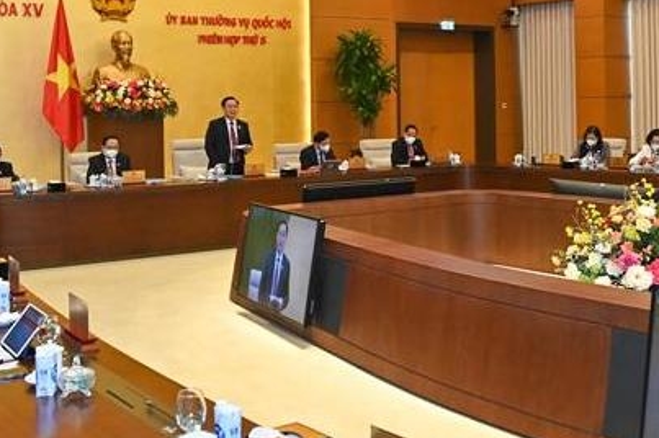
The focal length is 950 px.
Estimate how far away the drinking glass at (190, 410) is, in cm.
211.5
